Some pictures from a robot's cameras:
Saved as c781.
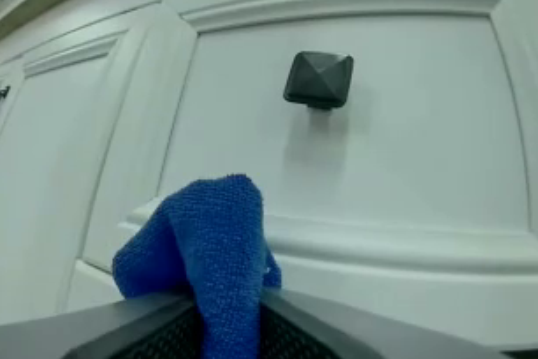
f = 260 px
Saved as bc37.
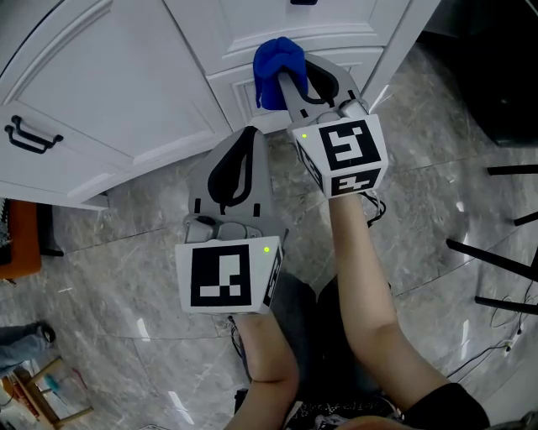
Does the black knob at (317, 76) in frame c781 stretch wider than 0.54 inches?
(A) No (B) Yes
B
